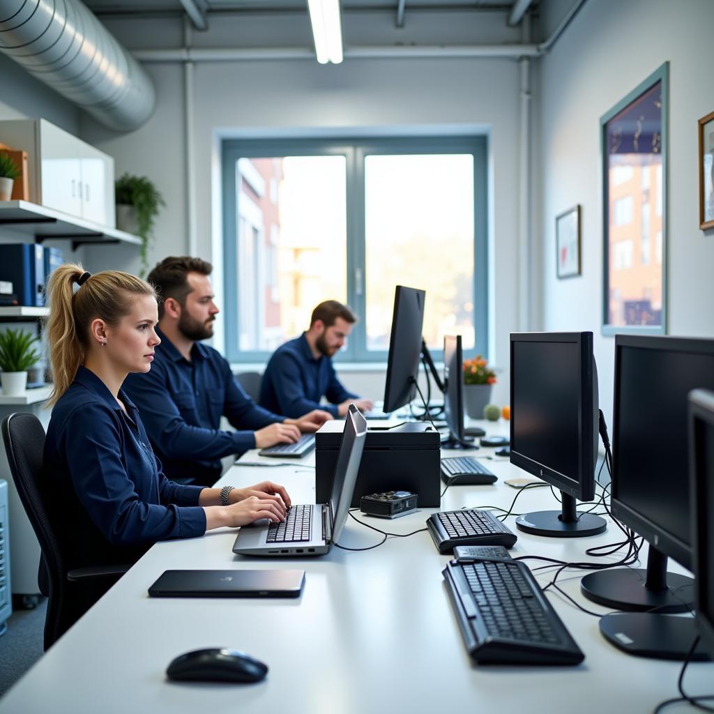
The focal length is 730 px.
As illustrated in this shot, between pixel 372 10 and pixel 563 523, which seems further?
pixel 372 10

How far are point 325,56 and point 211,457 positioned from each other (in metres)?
2.48

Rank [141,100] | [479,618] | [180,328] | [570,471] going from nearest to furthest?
[479,618]
[570,471]
[180,328]
[141,100]

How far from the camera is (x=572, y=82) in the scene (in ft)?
13.1

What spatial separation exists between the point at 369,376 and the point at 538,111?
2012mm

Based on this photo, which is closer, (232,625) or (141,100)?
(232,625)

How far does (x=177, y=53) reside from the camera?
4496 millimetres

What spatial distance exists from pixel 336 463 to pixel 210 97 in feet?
11.5

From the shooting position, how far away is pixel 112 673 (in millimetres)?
955

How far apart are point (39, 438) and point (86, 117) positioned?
3.52 meters

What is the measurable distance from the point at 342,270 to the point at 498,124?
140cm

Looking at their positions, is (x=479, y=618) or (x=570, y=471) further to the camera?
(x=570, y=471)

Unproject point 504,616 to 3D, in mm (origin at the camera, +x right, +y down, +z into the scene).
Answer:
(214, 377, 1056)

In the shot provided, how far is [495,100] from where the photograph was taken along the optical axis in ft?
15.2

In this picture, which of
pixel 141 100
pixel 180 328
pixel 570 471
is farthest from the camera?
pixel 141 100

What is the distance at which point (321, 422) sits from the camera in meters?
3.01

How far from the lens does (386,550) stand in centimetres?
148

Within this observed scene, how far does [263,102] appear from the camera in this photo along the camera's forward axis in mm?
4652

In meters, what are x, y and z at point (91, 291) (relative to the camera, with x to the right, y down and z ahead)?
(-0.62, -0.15, 1.69)

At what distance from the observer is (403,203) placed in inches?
198

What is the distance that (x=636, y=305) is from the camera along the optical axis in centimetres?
314

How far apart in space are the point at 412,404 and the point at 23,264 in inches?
81.4

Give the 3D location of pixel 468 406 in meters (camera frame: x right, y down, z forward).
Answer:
(0.53, 0.24, 3.46)
